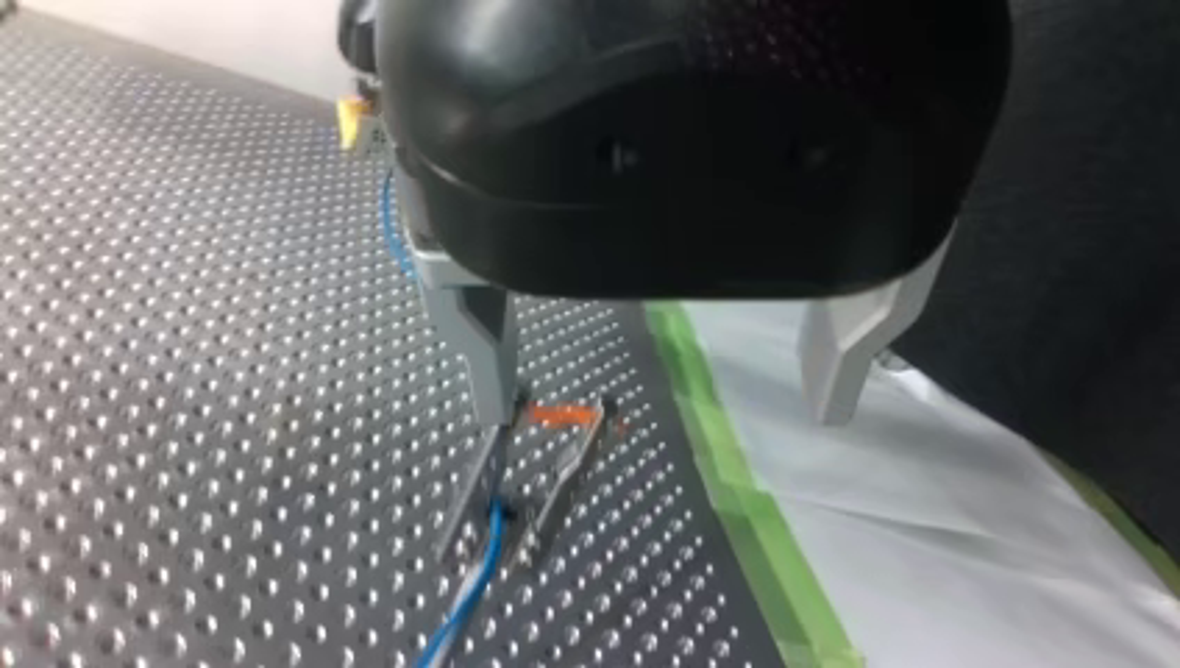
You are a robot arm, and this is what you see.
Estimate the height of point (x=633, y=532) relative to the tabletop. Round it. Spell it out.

Zero centimetres.

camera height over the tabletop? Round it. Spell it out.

Twenty-nine centimetres.

